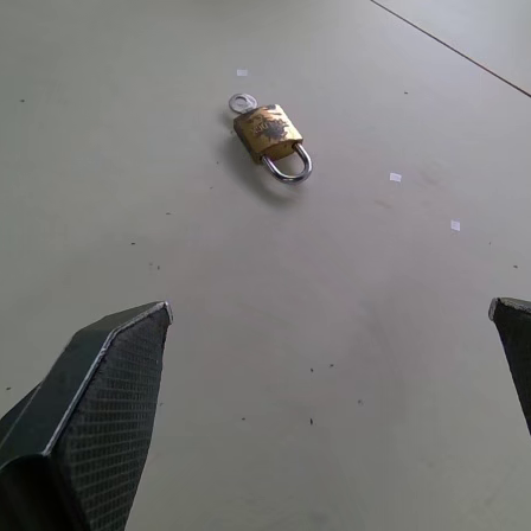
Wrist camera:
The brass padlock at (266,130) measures 2.1 cm across.
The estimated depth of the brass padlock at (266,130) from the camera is 19.4 cm.
